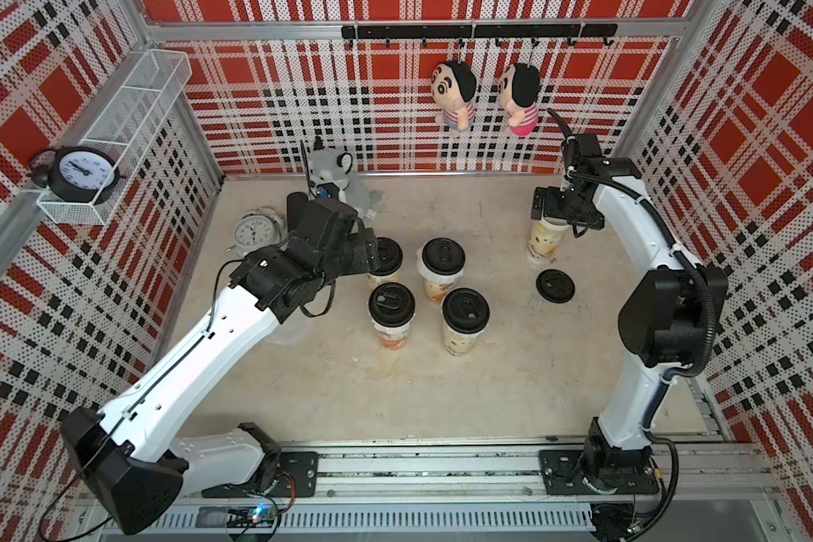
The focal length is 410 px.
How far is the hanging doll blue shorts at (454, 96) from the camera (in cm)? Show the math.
Endpoints: (454, 59), (454, 133)
Physical span ≈ 16.7 cm
Span in the image = 133 - 59 = 74 px
Depth = focal length × physical span / span in the image = 410 × 16.7 / 74 = 92.5 cm
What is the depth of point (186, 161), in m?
1.126
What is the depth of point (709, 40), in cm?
88.9
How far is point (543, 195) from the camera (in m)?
0.862
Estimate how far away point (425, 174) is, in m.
1.273
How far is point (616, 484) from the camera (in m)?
0.685
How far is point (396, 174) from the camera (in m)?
1.287
